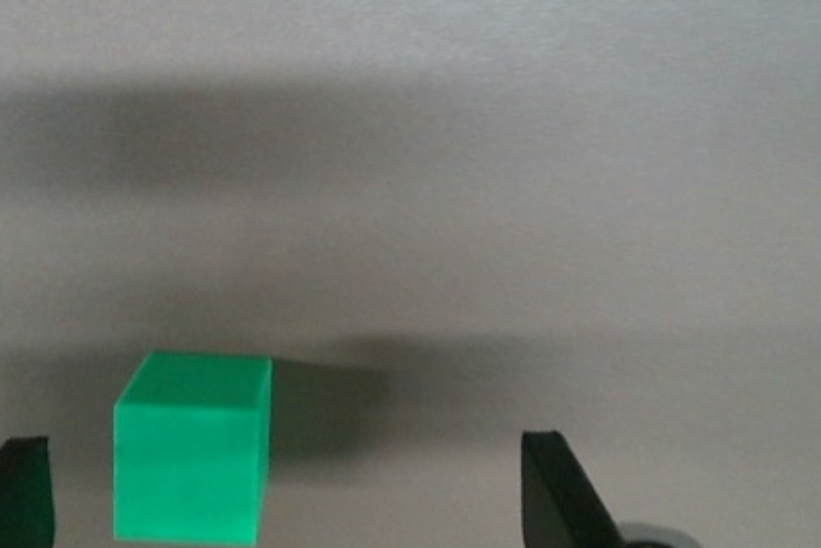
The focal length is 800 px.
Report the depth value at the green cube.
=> The depth is 0.191 meters.
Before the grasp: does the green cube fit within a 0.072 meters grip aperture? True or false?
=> True.
